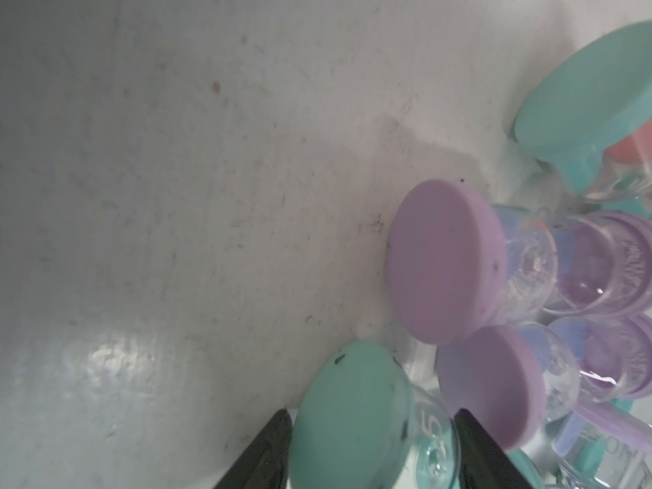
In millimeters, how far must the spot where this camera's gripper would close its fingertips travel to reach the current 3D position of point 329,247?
54

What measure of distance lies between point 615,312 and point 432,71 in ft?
0.370

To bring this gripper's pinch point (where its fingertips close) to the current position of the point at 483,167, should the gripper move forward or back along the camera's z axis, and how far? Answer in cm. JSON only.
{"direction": "forward", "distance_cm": 2.0}

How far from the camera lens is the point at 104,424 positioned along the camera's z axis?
0.083m

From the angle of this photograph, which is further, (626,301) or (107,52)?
(626,301)

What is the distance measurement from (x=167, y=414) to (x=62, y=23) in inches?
3.81

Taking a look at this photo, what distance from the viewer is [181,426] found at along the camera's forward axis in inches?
3.55

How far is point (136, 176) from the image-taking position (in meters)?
0.076

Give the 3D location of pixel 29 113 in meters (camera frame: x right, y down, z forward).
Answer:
(-0.064, -0.027, 0.069)

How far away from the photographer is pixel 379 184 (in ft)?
0.322

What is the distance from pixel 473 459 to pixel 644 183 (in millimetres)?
114

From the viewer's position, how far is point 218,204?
0.272 ft

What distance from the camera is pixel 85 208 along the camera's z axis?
74 mm

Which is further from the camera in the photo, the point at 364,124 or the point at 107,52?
the point at 364,124

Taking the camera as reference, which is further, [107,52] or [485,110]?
[485,110]

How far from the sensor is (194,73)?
7.7cm

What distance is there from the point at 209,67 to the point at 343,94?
3.8 centimetres

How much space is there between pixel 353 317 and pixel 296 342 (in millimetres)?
23

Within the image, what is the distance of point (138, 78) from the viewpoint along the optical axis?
73 millimetres

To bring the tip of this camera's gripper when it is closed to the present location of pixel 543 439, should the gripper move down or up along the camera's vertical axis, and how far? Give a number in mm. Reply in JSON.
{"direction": "down", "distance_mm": 52}

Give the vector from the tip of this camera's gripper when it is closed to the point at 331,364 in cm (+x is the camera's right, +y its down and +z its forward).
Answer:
(-0.8, -1.4, 0.4)

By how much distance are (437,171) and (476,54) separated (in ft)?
0.142

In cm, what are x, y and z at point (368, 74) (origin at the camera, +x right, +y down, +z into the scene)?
(1.5, -5.2, 9.1)

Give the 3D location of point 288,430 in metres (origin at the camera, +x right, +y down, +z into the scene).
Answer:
(-0.012, 0.056, 0.088)

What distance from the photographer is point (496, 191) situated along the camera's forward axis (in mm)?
117
